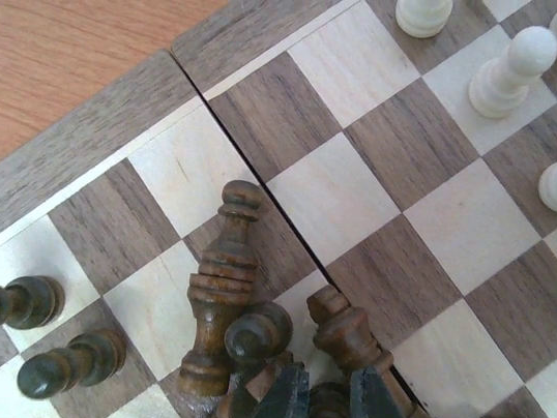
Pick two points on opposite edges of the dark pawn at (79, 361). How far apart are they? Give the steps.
Physical size ~ 2.8 cm
Opposite edges: (18, 379), (126, 348)
Size in the image = sqrt((126 - 18)**2 + (379 - 348)**2) = 112 px
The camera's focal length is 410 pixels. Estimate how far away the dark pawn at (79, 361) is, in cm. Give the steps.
Distance = focal length * physical size / size in the image = 410 * 2.8 / 112 = 10.2 cm
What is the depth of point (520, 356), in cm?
11.7
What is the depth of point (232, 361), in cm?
10.9
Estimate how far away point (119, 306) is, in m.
0.120
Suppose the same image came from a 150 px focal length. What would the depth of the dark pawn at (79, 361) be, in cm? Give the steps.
Distance = focal length * physical size / size in the image = 150 * 2.8 / 112 = 3.8 cm
